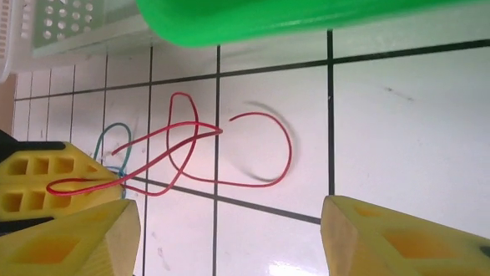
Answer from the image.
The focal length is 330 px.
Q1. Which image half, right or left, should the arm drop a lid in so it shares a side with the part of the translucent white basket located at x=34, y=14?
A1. Left.

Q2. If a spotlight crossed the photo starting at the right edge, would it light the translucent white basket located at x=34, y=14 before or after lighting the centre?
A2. After.

